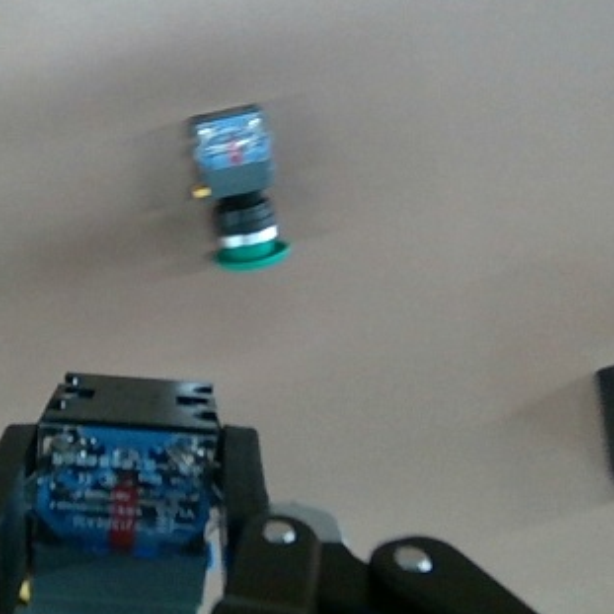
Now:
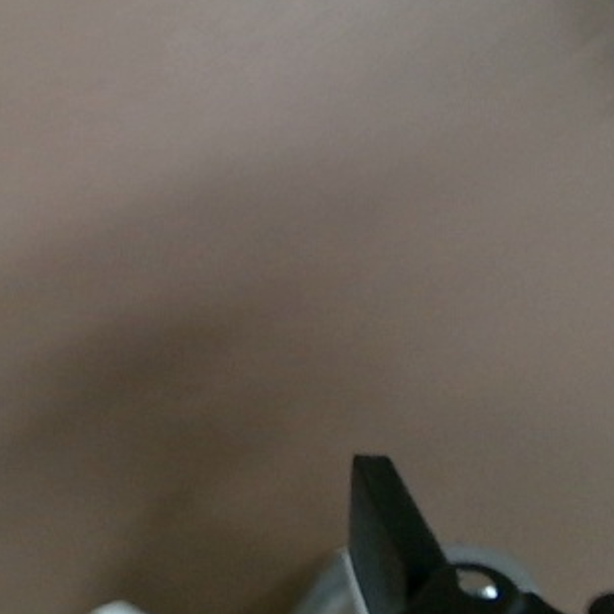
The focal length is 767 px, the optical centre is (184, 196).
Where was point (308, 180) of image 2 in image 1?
out of view
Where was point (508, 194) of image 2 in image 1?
[54, 327]
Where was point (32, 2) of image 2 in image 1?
out of view
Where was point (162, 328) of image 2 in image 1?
out of view
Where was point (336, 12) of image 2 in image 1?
out of view
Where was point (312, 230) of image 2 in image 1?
out of view
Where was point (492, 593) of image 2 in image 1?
on the gripper
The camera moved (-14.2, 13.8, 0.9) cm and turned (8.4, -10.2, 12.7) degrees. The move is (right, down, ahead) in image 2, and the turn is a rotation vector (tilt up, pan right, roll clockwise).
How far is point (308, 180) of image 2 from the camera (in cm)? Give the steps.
Same point in image 1: out of view, so can't triangulate
Depth ≈ 40.3 cm
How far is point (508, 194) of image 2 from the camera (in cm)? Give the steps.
Same point in image 1: (54, 327)
Lens distortion: small
With the camera's turn undone = (54, 327) rotated by (-8.4, 10.2, -12.7) degrees = (234, 455)
Disparity in x = 234 - 508 = -274 px
Pixels from centre = 234 - 184 = 50 px
Depth = (focal length × move right - pixels from centre × move ahead) / disparity = (767 × (-14.2) - 50 × 0.9) / (-274) = (-10891.4 - 45) / (-274) = -10936.4 / (-274) = 39.9 cm
